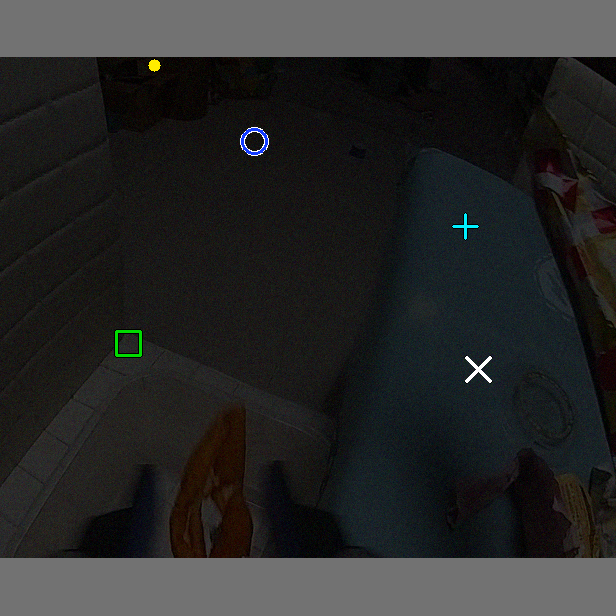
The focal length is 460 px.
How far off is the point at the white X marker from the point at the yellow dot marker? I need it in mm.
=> 2031
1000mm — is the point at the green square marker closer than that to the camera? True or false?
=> True.
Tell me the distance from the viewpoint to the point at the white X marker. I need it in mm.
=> 312
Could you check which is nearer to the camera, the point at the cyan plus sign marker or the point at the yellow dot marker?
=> point at the cyan plus sign marker
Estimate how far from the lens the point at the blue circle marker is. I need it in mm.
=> 2029
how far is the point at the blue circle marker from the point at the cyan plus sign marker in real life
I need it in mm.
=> 1777
